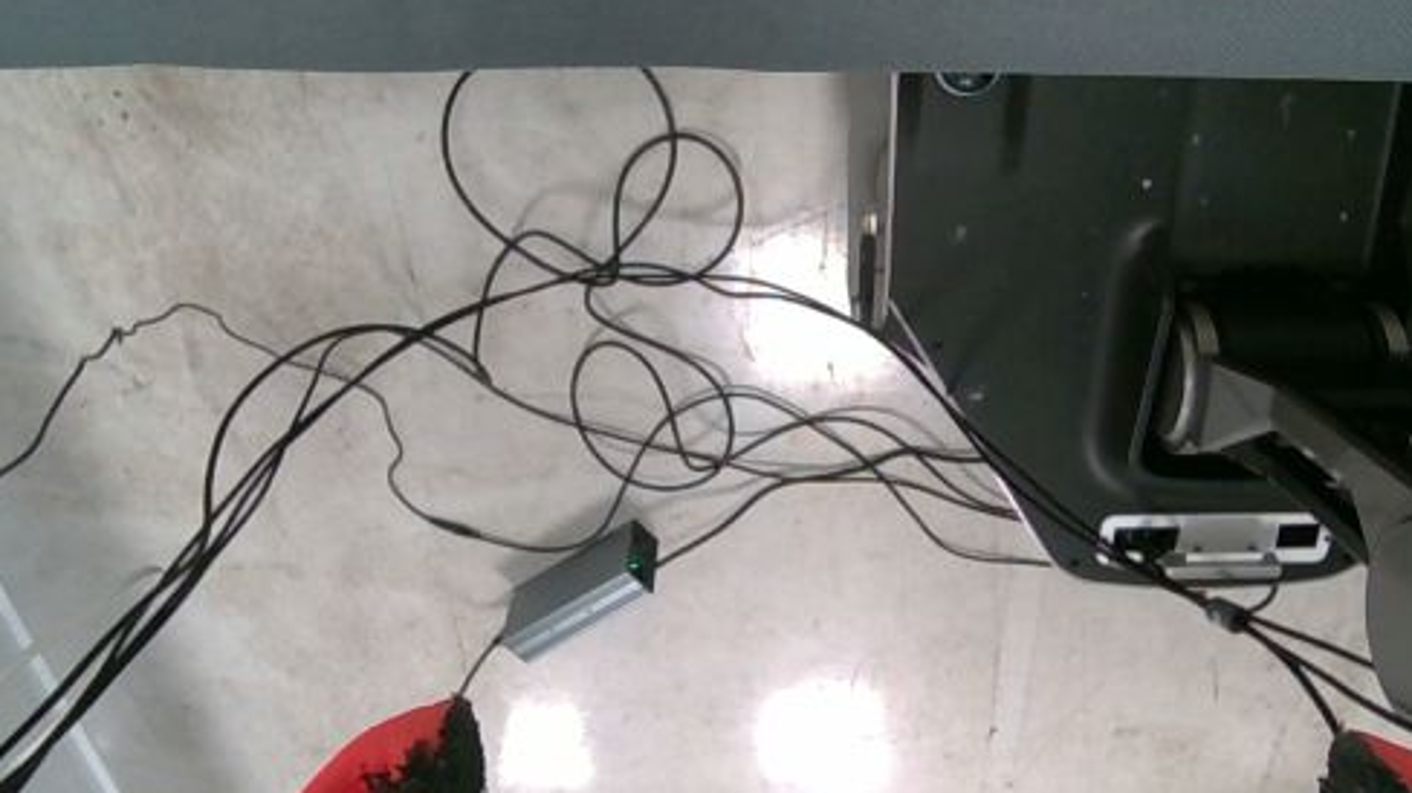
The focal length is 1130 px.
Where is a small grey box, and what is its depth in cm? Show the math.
Location: (611, 571)
Opposite edges: (500, 636), (656, 546)
Apparent size = sqrt((656 - 500)^2 + (636 - 546)^2) = 180 px
Actual size ≈ 22.2 cm
Depth = focal length * actual size / apparent size = 1130 * 22.2 / 180 = 139.4 cm
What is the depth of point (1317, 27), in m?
0.205
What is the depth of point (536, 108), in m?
1.089
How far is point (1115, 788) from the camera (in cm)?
177.4
